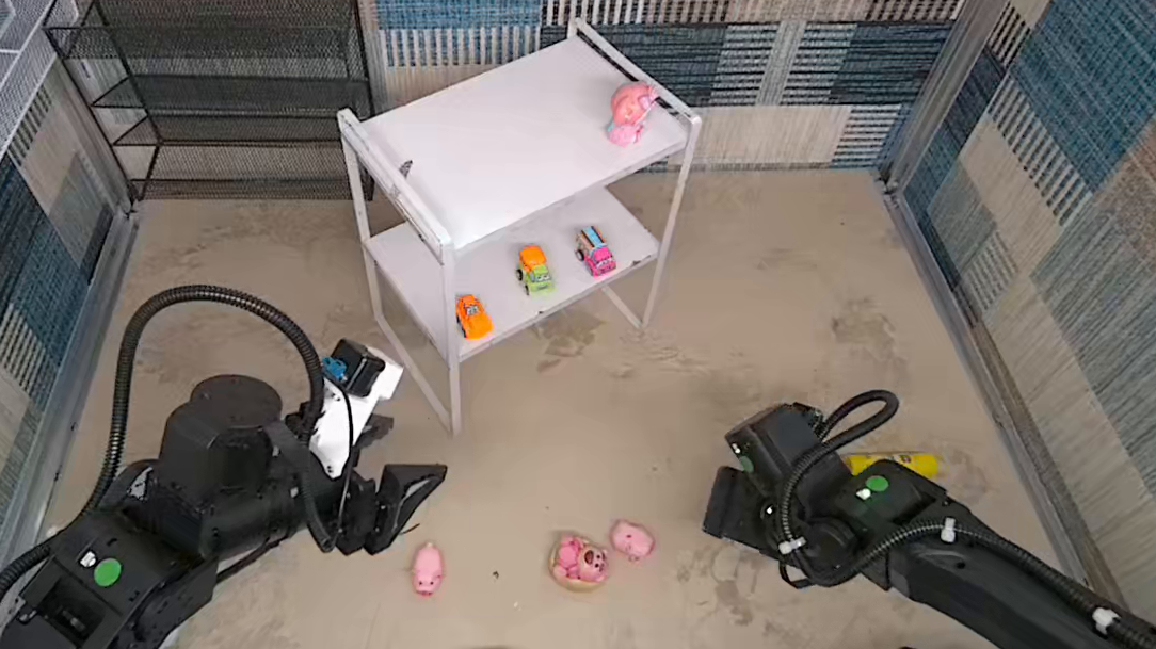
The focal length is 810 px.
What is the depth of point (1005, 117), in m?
1.017
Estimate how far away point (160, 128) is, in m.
1.153
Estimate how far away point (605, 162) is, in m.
0.786
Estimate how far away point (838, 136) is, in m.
1.233
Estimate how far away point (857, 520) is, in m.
0.580
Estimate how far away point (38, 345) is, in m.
1.040
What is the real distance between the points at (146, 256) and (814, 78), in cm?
98.6
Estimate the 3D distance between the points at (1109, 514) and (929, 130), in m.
0.562
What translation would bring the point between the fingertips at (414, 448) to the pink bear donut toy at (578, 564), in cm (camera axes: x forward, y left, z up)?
16.1, -15.7, -15.8
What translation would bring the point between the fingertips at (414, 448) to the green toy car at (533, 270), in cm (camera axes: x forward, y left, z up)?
20.6, -11.3, 14.6
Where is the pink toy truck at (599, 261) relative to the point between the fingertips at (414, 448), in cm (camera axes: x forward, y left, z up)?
22.2, -18.8, 15.5
